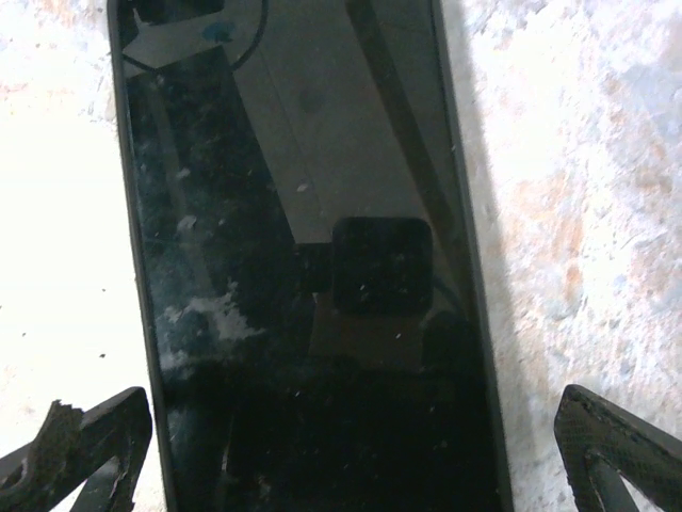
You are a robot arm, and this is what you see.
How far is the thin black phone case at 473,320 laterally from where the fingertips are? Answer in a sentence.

Centering the tool tip on the thin black phone case at 473,320 calls for a sideways translation of 2.7 centimeters to the right.

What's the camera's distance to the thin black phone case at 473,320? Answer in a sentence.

From where the picture was taken, the thin black phone case at 473,320 is about 9.4 centimeters away.

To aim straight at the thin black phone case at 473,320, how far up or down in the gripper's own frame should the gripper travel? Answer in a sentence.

The TCP, moving up or down in the tool frame to center on the thin black phone case at 473,320, needs to go 1.8 centimeters up.

